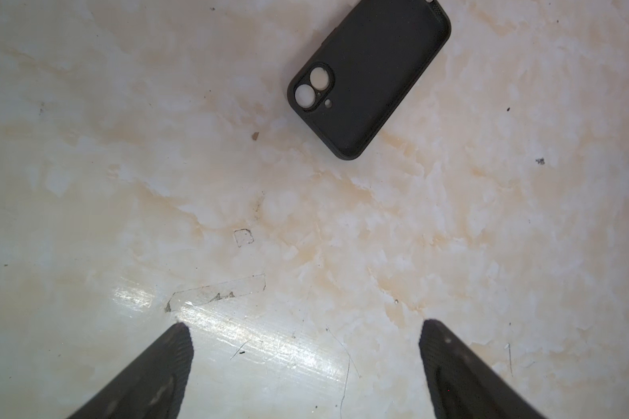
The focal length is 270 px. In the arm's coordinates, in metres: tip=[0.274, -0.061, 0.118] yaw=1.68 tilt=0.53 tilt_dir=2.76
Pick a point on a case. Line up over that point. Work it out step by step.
Case: pixel (369, 58)
Where the gripper would land: (261, 260)
Gap right in the image ≈ 0.085 m
Gap up in the image ≈ 0.148 m
Image right, in the arm's axes = (cos(yaw), sin(yaw)) = (cos(1.68), sin(1.68)) = (-0.109, 0.994)
Image up, in the arm's axes = (-sin(yaw), cos(yaw)) = (-0.994, -0.109)
Move = gap right × image right + gap up × image up = 0.085 × (-0.109, 0.994) + 0.148 × (-0.994, -0.109) = (-0.156, 0.068) m
Target = tip + move = (0.274, -0.061) + (-0.156, 0.068) = (0.118, 0.007) m
Distance to move = √((-0.156)² + 0.068²) = 0.170 m
Lined up already (within 0.02 m)? 0.170 ≥ 0.02, so no
